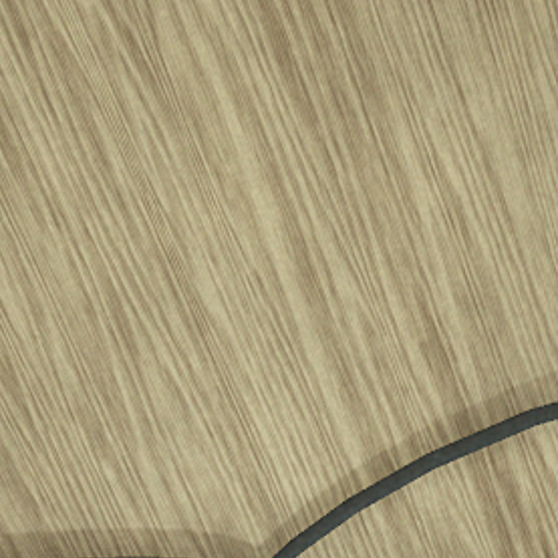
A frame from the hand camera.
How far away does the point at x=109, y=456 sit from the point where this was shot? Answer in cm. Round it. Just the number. 22
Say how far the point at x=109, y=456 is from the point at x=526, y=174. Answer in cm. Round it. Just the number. 16
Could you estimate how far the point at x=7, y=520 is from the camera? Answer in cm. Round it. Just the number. 22
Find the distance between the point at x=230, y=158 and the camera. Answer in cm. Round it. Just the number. 21
